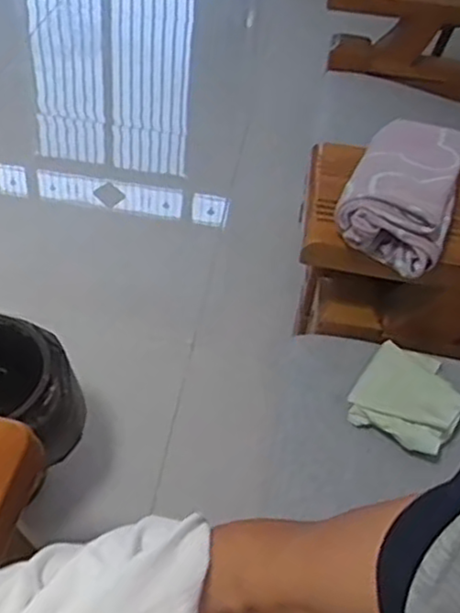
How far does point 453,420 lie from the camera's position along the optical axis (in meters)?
0.765

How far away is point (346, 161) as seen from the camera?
2.841 ft

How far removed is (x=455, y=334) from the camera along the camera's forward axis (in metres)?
0.828

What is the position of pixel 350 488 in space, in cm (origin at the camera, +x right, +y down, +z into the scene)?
(12.4, 18.6, 74.0)

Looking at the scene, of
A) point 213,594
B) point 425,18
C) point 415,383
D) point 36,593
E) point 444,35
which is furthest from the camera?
point 444,35

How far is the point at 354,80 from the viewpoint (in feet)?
4.501

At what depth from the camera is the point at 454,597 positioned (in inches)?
11.49

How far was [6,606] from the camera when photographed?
34.8cm

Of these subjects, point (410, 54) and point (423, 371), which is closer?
point (423, 371)

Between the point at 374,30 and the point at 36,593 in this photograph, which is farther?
the point at 374,30

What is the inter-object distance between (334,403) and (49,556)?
465mm

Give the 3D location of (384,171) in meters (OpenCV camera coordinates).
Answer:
(0.169, -0.148, 0.781)

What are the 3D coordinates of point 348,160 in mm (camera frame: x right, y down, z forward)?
(144, -178, 866)

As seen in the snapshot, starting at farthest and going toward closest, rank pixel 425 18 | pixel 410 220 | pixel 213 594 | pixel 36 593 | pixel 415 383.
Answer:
1. pixel 425 18
2. pixel 415 383
3. pixel 410 220
4. pixel 213 594
5. pixel 36 593

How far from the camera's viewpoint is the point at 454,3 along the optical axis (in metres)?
1.243

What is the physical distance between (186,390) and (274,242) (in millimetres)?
864

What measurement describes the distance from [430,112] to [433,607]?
1.238 m

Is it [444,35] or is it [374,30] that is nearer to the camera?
[374,30]

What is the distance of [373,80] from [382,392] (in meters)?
0.788

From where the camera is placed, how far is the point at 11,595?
0.353 metres

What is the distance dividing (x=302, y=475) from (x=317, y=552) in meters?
0.385

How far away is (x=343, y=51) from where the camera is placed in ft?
4.415

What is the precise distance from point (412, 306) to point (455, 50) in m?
0.971
